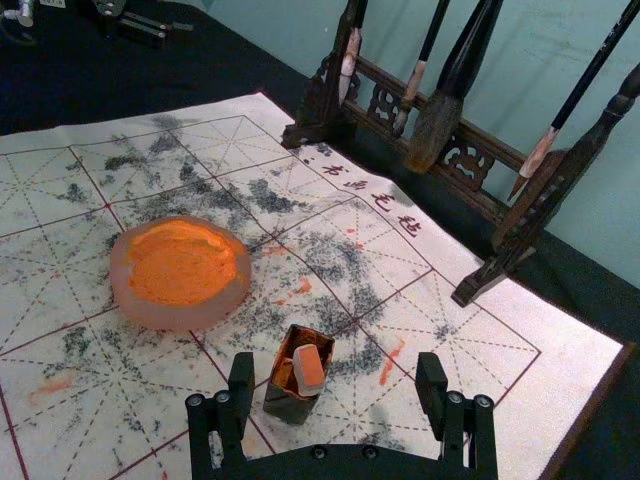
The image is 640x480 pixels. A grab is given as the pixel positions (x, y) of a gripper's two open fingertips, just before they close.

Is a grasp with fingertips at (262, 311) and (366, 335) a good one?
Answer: No

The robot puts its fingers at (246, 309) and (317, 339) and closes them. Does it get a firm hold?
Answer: No

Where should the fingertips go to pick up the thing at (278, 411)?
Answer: [[257, 352], [346, 384]]

